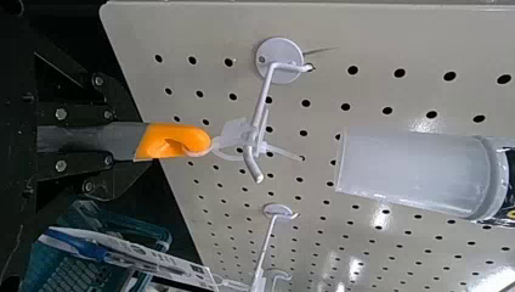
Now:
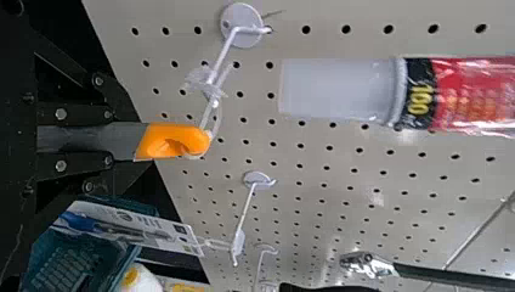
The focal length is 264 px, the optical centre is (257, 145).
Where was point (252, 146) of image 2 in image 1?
[276, 180]
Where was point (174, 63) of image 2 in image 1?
[199, 93]
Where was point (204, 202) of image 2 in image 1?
[219, 226]
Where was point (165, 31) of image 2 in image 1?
[192, 60]
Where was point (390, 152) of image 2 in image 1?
hidden
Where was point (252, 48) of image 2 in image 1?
[288, 84]
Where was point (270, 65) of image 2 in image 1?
[306, 103]
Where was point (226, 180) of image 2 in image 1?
[245, 209]
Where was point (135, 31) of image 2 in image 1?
[159, 58]
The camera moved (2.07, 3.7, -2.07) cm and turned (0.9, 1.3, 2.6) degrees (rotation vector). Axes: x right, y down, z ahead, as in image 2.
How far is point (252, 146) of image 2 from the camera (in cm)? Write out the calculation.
Same point in image 1: (276, 180)
Lens distortion: small
Corrected for the turn = (276, 180) rotated by (-0.9, -1.3, -2.6) degrees = (272, 183)
Disparity in y = 183 - 146 = 37 px
Pixels from centre = 183 - 145 = 38 px
Depth = (focal length * move down - pixels from centre * move ahead) / disparity = (264 * 3.7 - 38 * (-2.07)) / 37 = (976.8 - (-78.66)) / 37 = 1055.46 / 37 = 28.5 cm
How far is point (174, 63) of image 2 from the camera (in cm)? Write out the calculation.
Same point in image 1: (199, 93)
Lens distortion: small
Corrected for the turn = (199, 93) rotated by (-0.9, -1.3, -2.6) degrees = (191, 100)
Disparity in y = 100 - 63 = 37 px
Pixels from centre = 100 - 145 = -45 px
Depth = (focal length * move down - pixels from centre * move ahead) / disparity = (264 * 3.7 - (-45) * (-2.07)) / 37 = (976.8 - 93.15) / 37 = 883.65 / 37 = 23.9 cm
